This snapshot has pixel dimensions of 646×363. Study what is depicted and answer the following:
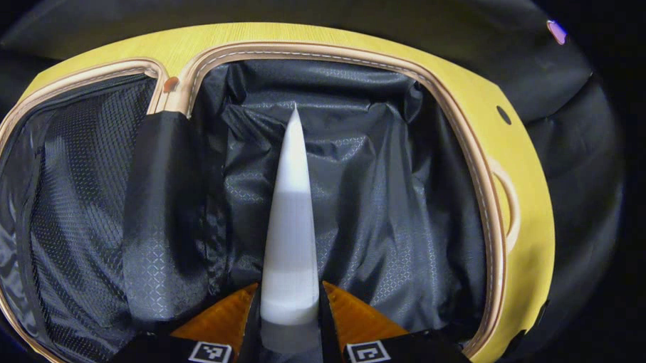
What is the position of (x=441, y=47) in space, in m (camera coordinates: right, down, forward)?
(0.258, -0.314, 0.339)

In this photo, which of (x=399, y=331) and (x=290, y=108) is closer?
(x=399, y=331)

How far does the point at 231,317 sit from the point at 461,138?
0.746ft

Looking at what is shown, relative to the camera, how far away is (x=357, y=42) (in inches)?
12.12

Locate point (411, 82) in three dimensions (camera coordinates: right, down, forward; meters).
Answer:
(0.096, -0.118, 0.205)

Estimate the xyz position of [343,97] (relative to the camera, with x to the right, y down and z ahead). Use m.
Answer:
(0.023, -0.097, 0.216)

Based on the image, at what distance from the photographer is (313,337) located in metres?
0.104

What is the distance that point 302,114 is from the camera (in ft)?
0.676

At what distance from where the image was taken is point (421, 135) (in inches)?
8.63

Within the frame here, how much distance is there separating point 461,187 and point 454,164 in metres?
0.025

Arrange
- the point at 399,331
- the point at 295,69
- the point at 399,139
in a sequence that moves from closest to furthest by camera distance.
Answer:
1. the point at 399,331
2. the point at 295,69
3. the point at 399,139

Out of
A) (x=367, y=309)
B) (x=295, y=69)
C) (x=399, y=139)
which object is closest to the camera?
(x=367, y=309)

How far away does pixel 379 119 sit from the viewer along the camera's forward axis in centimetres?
22.7

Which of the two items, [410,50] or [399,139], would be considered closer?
[399,139]

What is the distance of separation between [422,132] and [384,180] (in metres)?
0.077

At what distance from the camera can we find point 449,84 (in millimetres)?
346

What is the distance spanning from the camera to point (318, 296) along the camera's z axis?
12.2 centimetres

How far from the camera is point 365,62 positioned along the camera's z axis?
0.187m

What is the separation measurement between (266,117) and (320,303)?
0.558ft

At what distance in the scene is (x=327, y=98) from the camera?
21.3 centimetres

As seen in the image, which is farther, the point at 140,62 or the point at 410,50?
the point at 410,50

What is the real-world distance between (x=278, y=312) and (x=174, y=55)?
334 millimetres

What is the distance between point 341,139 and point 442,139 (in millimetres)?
99
